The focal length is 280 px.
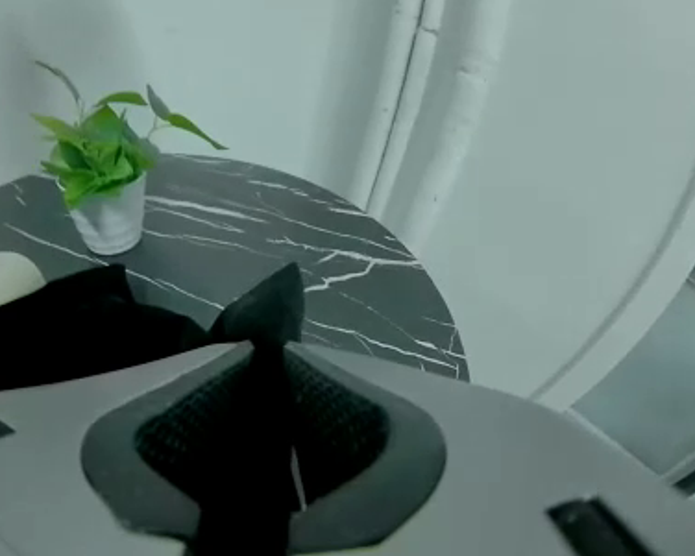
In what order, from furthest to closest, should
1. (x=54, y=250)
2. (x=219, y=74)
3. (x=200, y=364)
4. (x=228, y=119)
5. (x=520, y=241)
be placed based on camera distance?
(x=520, y=241) → (x=228, y=119) → (x=219, y=74) → (x=54, y=250) → (x=200, y=364)

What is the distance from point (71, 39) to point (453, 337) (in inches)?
31.92

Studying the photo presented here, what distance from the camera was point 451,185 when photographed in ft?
2.014

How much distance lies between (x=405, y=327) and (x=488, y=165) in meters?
0.488

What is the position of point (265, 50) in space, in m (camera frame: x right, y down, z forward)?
(-0.188, -0.591, 0.554)

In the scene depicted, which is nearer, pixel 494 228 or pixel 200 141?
pixel 200 141

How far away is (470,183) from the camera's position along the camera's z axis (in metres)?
0.633

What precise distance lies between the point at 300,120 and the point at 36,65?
2.412 feet

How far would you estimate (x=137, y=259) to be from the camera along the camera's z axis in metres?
0.278

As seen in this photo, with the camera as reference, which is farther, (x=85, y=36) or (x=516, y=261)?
(x=516, y=261)

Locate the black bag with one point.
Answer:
(30, 327)

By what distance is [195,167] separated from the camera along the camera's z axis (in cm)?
49.5

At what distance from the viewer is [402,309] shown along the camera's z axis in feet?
1.189

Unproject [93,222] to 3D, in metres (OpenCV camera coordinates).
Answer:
(-0.272, -0.047, 0.219)

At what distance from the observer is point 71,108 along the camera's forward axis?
12.19 inches

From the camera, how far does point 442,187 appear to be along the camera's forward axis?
611mm

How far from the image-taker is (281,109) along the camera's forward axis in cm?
71.4

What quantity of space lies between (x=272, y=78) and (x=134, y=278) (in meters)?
0.670
